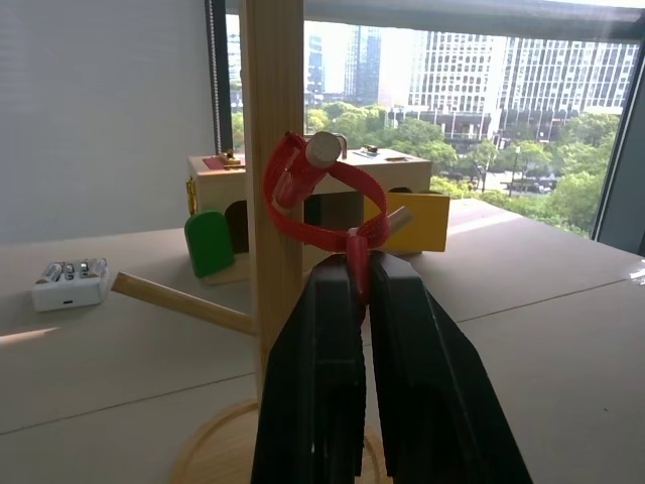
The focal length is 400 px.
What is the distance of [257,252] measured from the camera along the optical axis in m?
0.16

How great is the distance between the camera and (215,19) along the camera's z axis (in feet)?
2.60

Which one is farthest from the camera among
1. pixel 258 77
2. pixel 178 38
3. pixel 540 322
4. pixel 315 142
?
pixel 178 38

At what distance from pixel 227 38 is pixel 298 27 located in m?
0.78

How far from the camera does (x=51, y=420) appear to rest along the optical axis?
26.9 cm

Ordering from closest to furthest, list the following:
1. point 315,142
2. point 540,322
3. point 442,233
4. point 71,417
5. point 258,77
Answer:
1. point 315,142
2. point 258,77
3. point 71,417
4. point 540,322
5. point 442,233

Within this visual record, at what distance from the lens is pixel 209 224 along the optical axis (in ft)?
1.47

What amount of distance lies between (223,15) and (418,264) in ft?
2.12

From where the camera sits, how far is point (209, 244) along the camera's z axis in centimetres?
45.6

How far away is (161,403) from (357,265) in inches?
10.03

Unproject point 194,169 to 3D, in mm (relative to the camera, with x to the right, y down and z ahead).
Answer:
(-156, -88, 479)

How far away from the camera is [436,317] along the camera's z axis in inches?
2.79

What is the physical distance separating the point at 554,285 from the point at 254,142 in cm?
45.6

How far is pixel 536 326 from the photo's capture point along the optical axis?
0.39m

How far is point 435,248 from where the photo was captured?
0.54 meters

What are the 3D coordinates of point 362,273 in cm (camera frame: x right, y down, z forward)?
(0.9, 0.7, 8.9)

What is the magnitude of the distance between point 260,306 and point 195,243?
1.012 feet

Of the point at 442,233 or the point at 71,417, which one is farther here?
the point at 442,233

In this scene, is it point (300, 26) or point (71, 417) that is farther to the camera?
point (71, 417)

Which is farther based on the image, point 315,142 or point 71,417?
point 71,417

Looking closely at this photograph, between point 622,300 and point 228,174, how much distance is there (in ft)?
1.54

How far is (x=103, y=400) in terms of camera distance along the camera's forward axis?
0.938 feet

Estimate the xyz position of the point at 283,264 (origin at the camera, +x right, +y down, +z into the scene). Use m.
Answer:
(-0.016, 0.009, 0.162)
